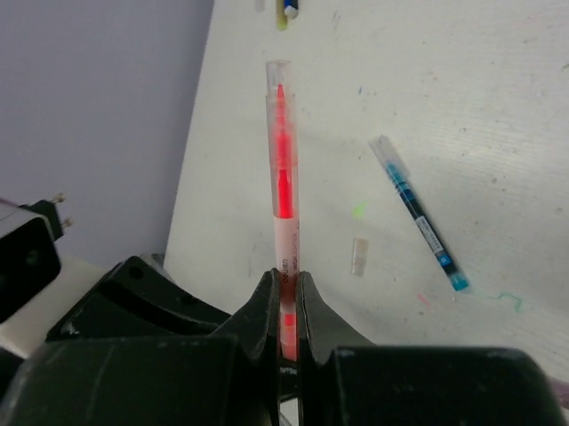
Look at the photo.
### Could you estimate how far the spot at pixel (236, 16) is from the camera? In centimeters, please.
51.2cm or so.

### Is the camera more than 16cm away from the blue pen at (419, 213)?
yes

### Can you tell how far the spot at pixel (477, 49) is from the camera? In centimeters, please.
That's 24.8cm.

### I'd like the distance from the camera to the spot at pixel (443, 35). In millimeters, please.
Maybe 268mm.

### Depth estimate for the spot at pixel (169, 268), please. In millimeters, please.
643mm.

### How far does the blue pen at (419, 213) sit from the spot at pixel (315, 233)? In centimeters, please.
They're about 12.0cm apart.

